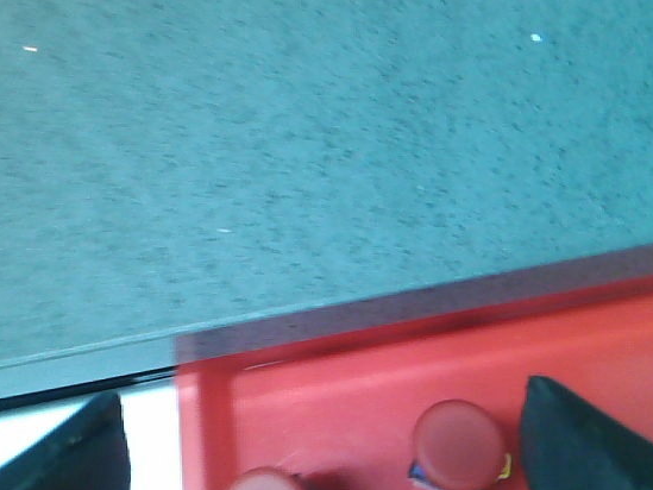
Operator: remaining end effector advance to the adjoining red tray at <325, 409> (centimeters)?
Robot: 18.2 cm
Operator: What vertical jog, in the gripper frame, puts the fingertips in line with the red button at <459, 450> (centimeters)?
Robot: 7.9 cm down
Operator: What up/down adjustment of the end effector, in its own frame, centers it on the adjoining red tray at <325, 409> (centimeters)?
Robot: 11.7 cm down
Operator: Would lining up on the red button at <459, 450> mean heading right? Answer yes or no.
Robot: yes
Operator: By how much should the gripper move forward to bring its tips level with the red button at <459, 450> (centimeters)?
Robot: 9.8 cm
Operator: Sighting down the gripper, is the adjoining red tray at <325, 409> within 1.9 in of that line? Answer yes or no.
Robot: no
